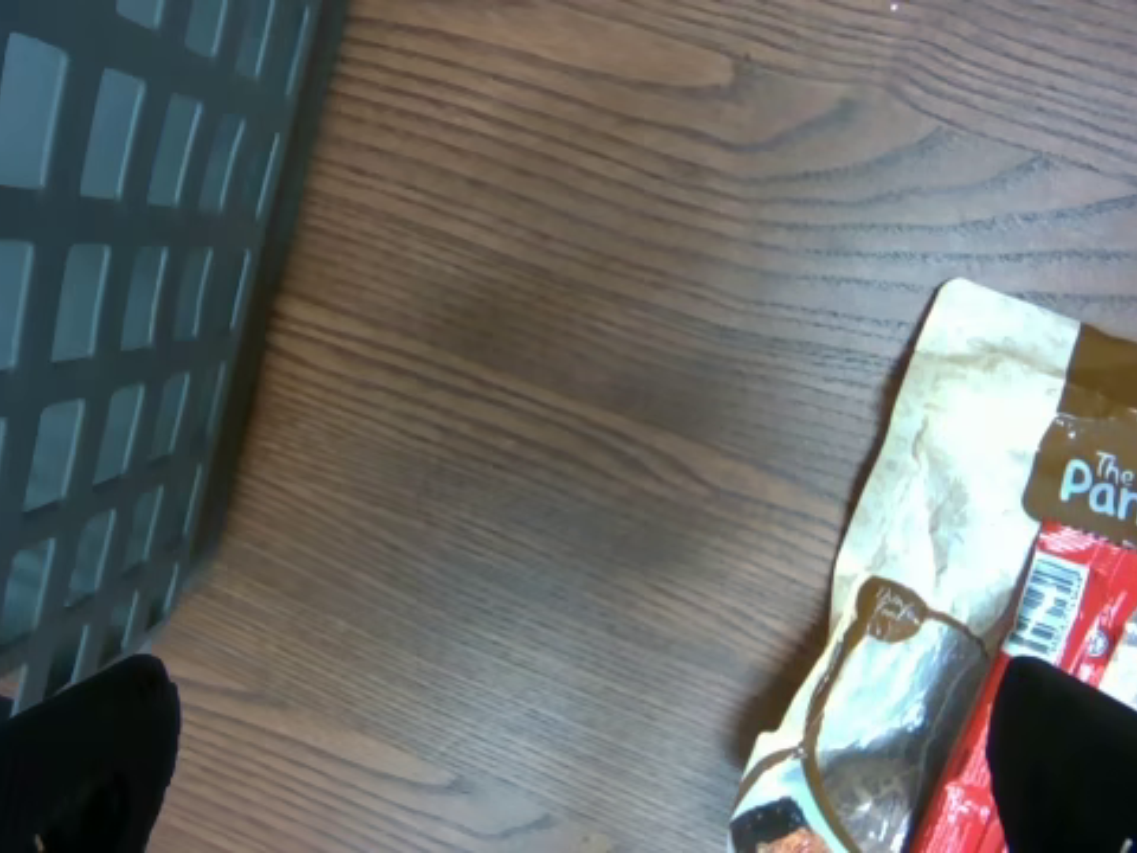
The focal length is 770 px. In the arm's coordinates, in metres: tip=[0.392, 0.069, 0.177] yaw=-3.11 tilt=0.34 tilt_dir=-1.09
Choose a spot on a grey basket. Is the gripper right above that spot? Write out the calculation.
Grey basket: at (55, 181)
Spot straight below the gripper: (647, 449)
Error right in the picture ≈ -0.103 m
Error up in the picture ≈ 0.071 m
Picture right, in the arm's axes = (cos(yaw), sin(yaw)) = (cos(-3.11), sin(-3.11)) = (-1.000, -0.032)
Picture up, in the arm's axes = (-sin(yaw), cos(yaw)) = (0.032, -1.000)
Move = error right · picture right + error up · picture up = -0.103 · (-1.000, -0.032) + 0.071 · (0.032, -1.000) = (0.105, -0.068) m
Goal = tip + move = (0.392, 0.069) + (0.105, -0.068) = (0.497, 0.001) m
Distance to move = √(0.105² + (-0.068)²) = 0.125 m
Lined up (within 0.02 m)? 0.125 ≥ 0.02, so no
